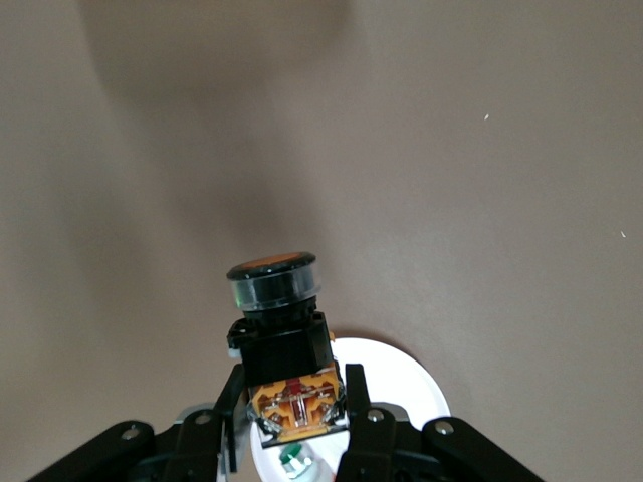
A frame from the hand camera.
Find the distance between the switch near x=283, y=342 and the camera. (in m) Digits only.
=> 0.135
What depth does the camera see the spot at x=434, y=444 at in m? Digits only.
=> 0.102
please estimate depth for the spot at x=594, y=91
(in m) Digits only.
=> 0.357
Find the distance between the spot at x=64, y=216 and the camera. (in m) Digits only.
=> 0.378
